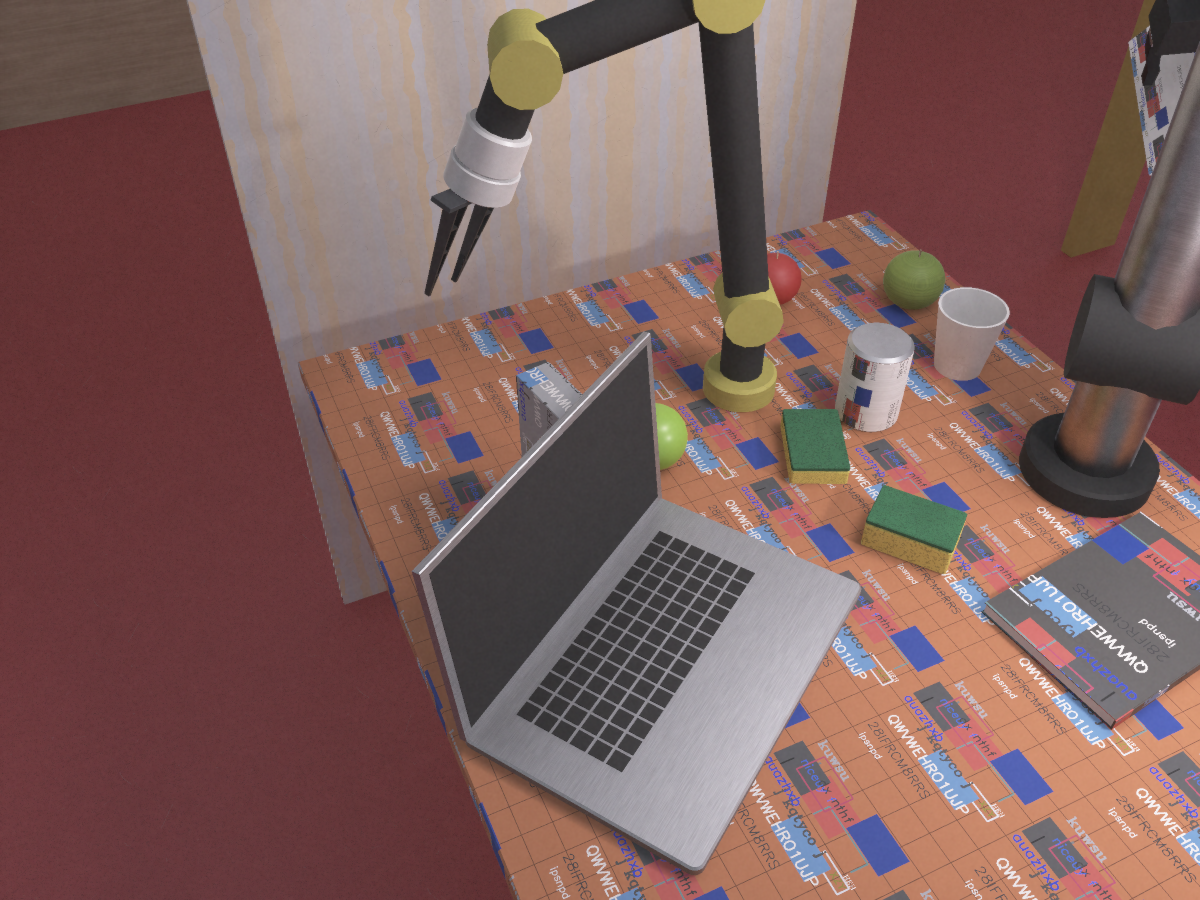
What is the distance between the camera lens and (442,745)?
1.689 metres

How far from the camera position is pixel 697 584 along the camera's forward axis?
1.101 m

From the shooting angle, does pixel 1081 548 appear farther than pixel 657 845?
Yes

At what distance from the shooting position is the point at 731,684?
3.331 ft

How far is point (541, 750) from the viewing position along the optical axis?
966 millimetres

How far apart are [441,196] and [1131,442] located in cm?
75.3

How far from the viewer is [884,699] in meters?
1.017

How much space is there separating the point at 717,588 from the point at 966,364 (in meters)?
0.468

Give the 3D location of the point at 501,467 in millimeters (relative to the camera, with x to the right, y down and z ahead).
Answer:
(-112, 20, 1243)

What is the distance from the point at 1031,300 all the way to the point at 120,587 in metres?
2.021

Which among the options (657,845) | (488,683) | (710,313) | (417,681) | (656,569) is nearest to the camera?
(657,845)

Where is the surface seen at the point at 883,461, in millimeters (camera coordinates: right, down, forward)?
(323, 13, 1248)

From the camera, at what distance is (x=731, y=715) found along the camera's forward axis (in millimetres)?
991

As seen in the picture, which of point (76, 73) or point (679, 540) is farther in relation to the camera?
point (76, 73)

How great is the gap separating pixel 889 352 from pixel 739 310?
0.173m

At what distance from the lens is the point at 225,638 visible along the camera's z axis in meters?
1.839

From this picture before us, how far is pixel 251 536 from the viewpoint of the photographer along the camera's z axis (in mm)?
2006
